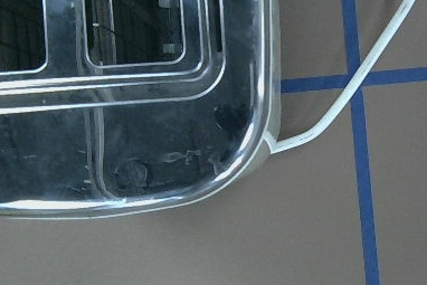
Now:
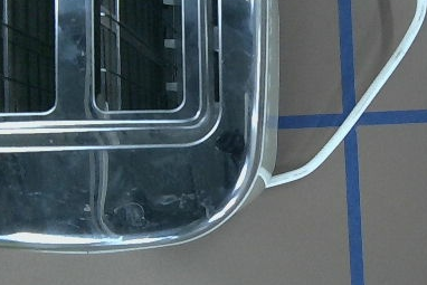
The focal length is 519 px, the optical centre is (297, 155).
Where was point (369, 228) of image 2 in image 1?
[378, 191]
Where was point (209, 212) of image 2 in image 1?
[217, 169]
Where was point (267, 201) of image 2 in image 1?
[273, 168]
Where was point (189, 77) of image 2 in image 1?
[188, 25]
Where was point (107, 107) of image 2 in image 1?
[102, 63]
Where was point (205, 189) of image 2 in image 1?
[211, 144]
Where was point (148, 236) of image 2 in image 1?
[153, 197]
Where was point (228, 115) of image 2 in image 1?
[233, 65]
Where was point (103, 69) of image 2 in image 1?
[95, 24]
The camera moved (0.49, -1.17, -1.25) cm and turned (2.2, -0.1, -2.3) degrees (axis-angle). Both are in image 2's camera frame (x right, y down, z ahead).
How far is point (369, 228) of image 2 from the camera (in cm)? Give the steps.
In image 1: (378, 191)
Lens distortion: small
With the camera's turn undone = (378, 191) rotated by (-2.2, 0.1, 2.3) degrees = (377, 214)
Parallax in y = 214 − 228 = -14 px
Pixels from centre = 214 − 155 = 59 px
Depth = (focal length × move down − pixels from centre × move ahead) / parallax = (519 × (-1.17) − 59 × (-1.25)) / (-14) = (-607.23 − (-73.75)) / (-14) = -533.48 / (-14) = 38.1 cm
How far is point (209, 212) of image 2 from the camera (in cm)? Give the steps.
In image 1: (217, 169)
Lens distortion: small
With the camera's turn undone = (217, 169) rotated by (-2.2, 0.1, 2.3) degrees = (217, 186)
Parallax in y = 186 − 212 = -26 px
Pixels from centre = 186 − 155 = 31 px
Depth = (focal length × move down − pixels from centre × move ahead) / parallax = (519 × (-1.17) − 31 × (-1.25)) / (-26) = (-607.23 − (-38.75)) / (-26) = -568.48 / (-26) = 21.9 cm
